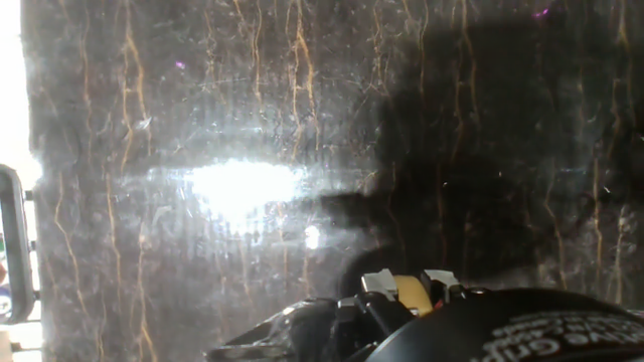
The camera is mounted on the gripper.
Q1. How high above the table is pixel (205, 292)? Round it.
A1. 0 cm

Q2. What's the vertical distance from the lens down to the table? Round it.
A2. 41 cm

